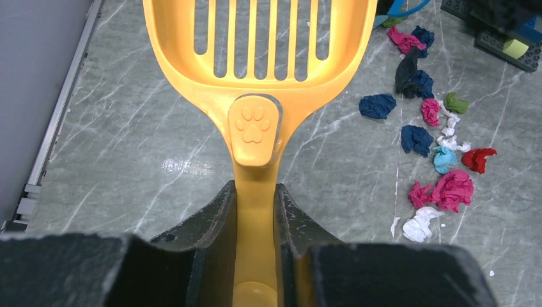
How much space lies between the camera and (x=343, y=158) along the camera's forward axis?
1.425ft

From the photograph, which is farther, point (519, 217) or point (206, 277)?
point (519, 217)

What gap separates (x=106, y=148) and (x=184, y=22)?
1.013 ft

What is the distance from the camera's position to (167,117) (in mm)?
406

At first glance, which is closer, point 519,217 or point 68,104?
point 68,104

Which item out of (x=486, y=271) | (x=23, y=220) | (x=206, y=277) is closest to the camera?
(x=206, y=277)

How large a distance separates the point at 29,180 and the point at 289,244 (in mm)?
457

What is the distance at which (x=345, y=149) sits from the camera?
438 millimetres

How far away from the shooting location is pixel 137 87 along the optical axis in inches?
16.07

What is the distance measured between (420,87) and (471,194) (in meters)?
0.19

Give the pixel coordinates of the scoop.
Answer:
(258,64)

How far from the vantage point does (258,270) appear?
0.14 metres

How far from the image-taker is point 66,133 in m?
0.38

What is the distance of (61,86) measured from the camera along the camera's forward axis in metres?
0.40

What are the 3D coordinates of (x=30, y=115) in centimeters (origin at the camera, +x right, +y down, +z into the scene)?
(-32.5, -5.4, 37.0)

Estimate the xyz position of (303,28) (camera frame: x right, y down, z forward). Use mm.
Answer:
(57, -216, 468)

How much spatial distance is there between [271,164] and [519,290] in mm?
544

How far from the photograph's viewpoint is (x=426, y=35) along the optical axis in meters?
0.49

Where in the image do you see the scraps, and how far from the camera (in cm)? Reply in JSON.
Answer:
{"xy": [441, 153], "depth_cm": 44.3}
